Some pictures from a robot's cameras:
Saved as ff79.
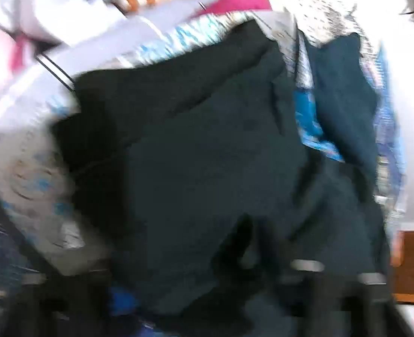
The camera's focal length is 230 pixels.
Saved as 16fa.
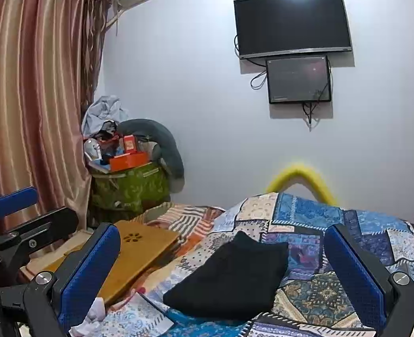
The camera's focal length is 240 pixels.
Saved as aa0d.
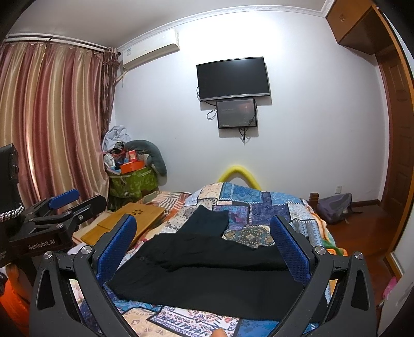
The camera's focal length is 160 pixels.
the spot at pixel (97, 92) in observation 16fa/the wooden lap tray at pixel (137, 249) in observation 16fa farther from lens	The spot at pixel (97, 92) in observation 16fa
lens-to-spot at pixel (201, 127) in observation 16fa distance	1.775m
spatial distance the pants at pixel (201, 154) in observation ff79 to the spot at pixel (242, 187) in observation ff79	0.029m
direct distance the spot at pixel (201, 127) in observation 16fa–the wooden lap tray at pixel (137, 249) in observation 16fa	1.123m
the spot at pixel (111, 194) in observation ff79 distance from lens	0.096m
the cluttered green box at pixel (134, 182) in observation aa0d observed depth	1.609m
